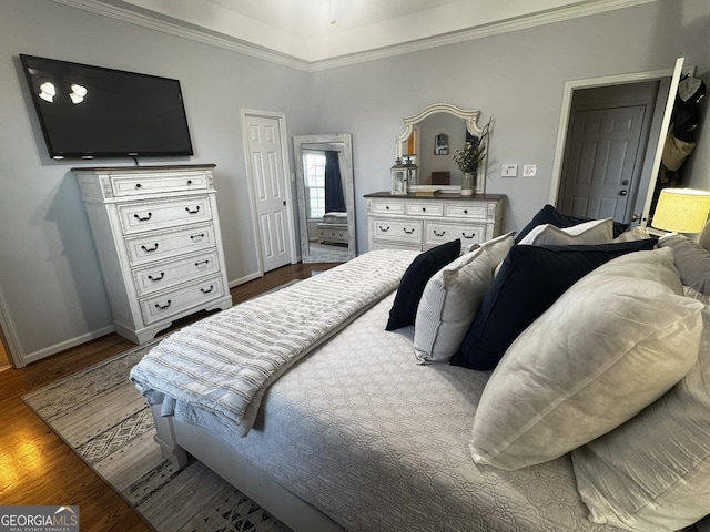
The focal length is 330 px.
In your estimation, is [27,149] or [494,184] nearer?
[27,149]

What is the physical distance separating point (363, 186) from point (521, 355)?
3.90 m

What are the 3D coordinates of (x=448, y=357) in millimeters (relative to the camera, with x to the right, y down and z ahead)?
(337, 329, 1199)

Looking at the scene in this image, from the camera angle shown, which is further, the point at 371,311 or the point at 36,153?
the point at 36,153

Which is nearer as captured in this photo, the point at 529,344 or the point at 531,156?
the point at 529,344

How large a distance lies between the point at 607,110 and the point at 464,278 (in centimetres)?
437

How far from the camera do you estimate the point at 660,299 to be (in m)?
0.63

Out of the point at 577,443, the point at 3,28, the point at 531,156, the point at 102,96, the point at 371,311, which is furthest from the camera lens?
the point at 531,156

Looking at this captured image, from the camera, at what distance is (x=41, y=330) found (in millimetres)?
2529

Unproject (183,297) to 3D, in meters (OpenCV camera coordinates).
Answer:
(-1.50, 0.28, 2.92)

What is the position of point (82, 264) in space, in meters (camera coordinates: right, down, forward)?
(-2.19, -0.01, 2.69)

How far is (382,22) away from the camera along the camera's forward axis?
3.72 metres

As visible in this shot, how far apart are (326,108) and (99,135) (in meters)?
2.73

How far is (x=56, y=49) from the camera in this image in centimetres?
238

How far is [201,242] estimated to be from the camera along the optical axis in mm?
2986

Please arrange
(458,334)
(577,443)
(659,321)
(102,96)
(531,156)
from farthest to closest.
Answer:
(531,156) > (102,96) > (458,334) > (577,443) > (659,321)

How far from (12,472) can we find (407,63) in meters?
4.56

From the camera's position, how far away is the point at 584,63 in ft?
9.91

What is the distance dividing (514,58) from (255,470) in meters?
3.97

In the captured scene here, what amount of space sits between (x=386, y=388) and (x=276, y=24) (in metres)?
4.16

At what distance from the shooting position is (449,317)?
3.77 feet

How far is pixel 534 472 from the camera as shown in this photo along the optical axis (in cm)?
78

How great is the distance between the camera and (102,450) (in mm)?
1724
